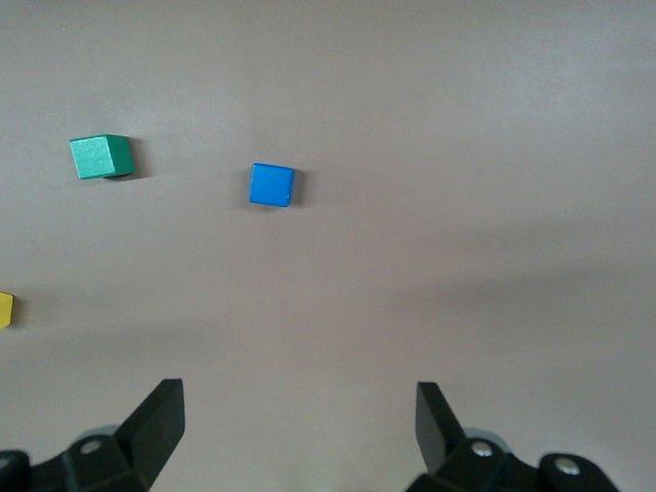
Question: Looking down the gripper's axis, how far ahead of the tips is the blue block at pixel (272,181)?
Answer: Roughly 350 mm.

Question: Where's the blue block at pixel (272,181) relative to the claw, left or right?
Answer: Left.

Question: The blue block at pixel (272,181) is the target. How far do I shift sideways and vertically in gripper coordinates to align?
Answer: 59 mm left, 103 mm up.

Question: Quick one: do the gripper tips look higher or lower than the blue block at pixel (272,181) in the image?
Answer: Lower.

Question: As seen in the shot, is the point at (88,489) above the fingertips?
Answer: No.

